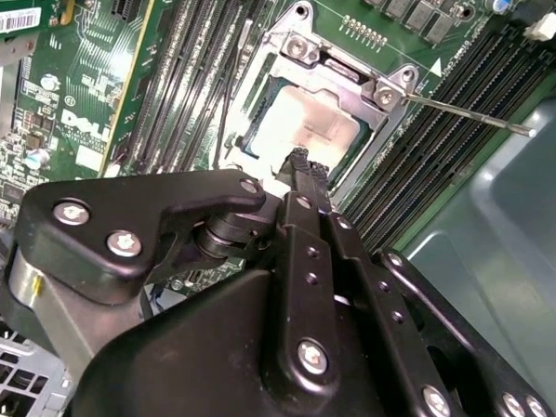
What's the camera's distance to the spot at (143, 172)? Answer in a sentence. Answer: The depth is 19.2 centimetres.
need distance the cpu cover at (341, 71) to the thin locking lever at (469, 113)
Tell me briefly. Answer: ~5.9 centimetres
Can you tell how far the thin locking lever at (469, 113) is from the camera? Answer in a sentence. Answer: That's 13.0 centimetres.
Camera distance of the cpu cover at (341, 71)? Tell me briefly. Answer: Approximately 16.4 centimetres.
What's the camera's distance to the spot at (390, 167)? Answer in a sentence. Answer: It's about 19.3 centimetres away.
